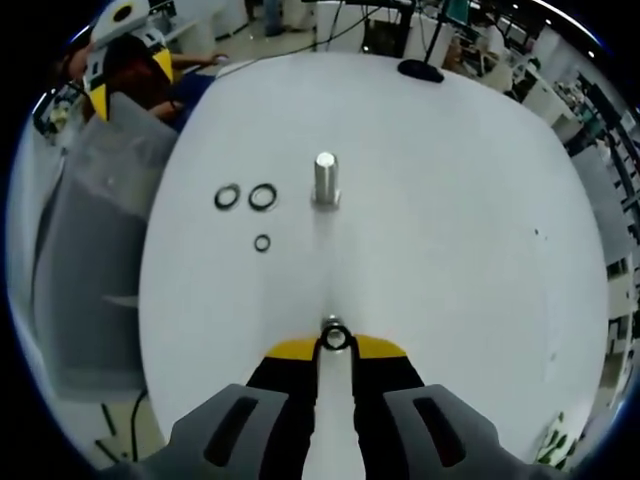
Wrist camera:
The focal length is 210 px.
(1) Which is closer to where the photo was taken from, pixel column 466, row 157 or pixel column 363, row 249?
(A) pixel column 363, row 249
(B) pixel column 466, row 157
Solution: A
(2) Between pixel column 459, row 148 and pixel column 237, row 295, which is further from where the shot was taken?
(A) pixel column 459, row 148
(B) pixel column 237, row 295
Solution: A
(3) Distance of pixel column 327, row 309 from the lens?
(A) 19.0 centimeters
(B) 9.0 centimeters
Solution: A
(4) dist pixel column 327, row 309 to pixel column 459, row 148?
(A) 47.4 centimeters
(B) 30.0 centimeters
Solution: B
